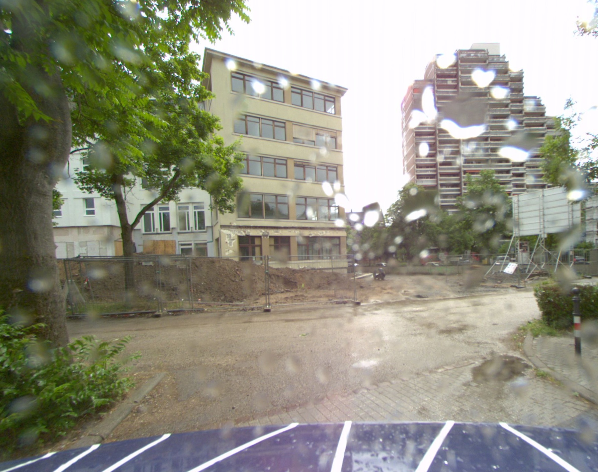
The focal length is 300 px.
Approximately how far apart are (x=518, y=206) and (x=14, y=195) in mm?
29107

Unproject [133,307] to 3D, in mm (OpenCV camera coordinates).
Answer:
(-5772, 2634, 11697)

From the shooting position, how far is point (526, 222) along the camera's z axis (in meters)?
22.6

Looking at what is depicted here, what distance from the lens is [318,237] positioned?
109 feet

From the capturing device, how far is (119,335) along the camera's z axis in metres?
8.66

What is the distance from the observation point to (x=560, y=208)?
795 inches

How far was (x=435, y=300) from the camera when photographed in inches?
439

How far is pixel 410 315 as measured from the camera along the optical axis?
832 cm

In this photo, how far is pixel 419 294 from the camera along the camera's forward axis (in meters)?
12.9

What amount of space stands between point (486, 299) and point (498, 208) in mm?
24638

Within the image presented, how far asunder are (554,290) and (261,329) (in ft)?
23.3

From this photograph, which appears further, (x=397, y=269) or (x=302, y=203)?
(x=397, y=269)

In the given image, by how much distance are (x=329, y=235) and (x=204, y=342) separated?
2660 centimetres

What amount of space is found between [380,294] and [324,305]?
3.47 meters

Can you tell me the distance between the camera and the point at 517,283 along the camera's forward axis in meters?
14.9

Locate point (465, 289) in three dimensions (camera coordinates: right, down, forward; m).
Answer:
(9.10, 2.86, 15.13)

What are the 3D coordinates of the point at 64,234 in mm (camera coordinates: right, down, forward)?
(-22248, 104, 33796)

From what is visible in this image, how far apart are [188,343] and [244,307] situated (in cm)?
494

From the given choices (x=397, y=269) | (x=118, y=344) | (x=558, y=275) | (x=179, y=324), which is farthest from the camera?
(x=397, y=269)

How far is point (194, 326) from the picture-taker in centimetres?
941

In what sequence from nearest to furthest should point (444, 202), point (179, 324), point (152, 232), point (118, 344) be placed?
point (118, 344), point (179, 324), point (152, 232), point (444, 202)

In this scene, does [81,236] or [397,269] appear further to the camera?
[397,269]

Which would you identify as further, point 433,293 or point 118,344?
point 433,293
